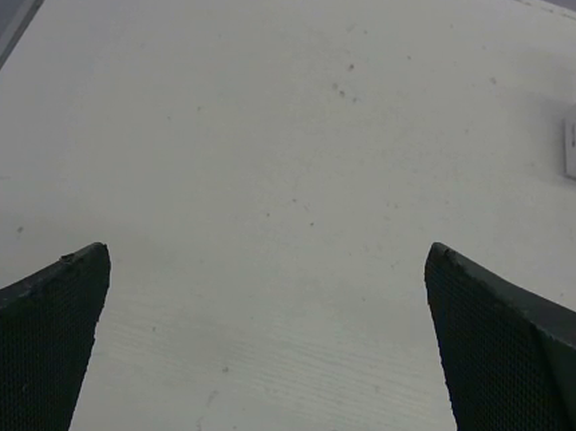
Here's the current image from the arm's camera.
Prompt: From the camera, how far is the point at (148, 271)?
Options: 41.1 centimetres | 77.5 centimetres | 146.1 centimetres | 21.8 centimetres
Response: 41.1 centimetres

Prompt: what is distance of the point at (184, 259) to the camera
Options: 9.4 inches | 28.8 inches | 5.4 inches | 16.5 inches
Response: 16.5 inches

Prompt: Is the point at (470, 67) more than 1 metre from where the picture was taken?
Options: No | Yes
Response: No

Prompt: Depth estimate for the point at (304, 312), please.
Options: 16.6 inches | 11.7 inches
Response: 16.6 inches

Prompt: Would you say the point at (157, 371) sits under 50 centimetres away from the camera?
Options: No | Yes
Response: Yes

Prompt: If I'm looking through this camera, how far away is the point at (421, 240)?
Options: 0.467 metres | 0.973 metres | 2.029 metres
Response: 0.467 metres

